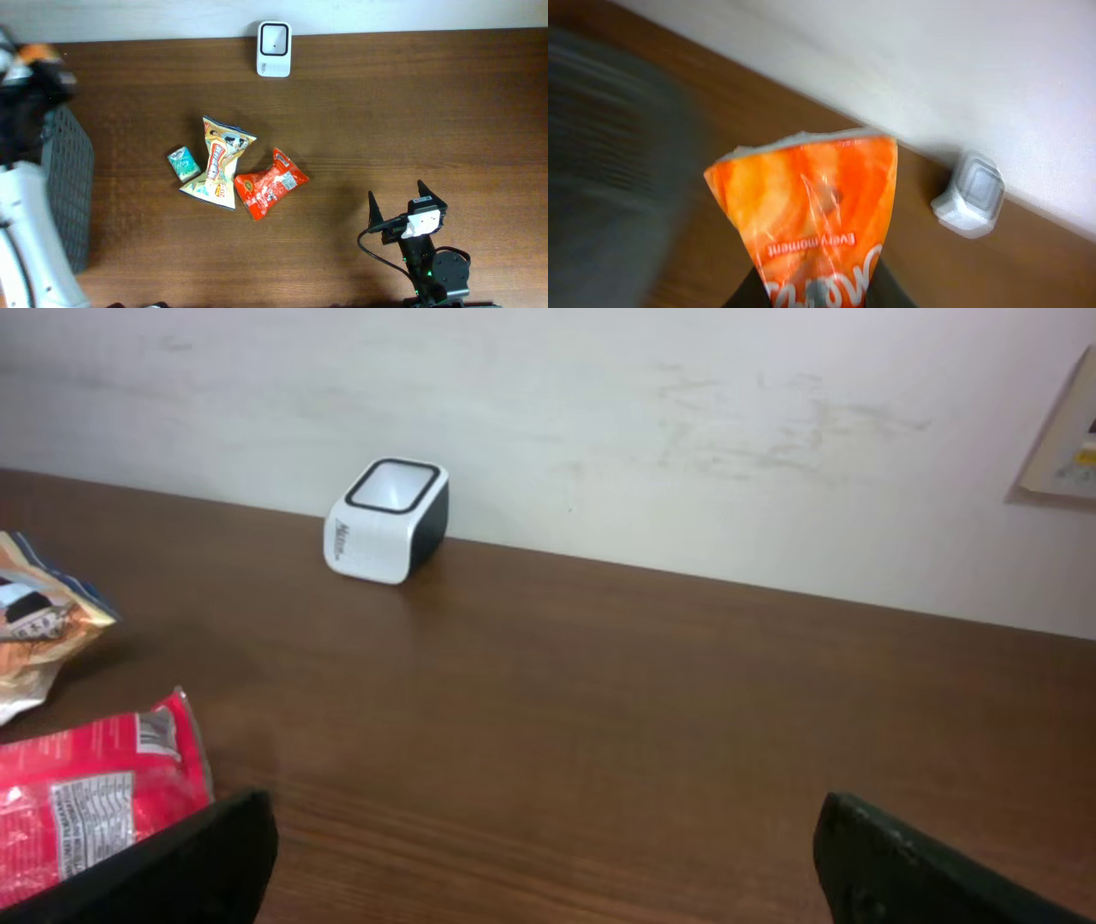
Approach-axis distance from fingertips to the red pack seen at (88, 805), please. approx. 0.112m
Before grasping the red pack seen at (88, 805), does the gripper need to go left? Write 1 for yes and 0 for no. 1
